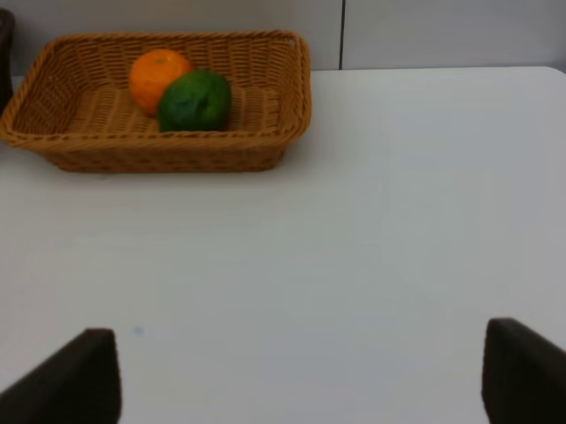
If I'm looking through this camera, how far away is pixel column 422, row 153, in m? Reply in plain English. Pixel column 422, row 153 sits 0.565 m from the camera.
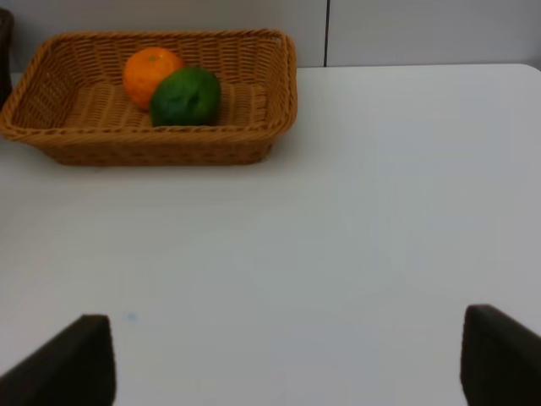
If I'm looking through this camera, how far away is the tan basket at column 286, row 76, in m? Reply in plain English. The tan basket at column 286, row 76 sits 0.565 m from the camera.
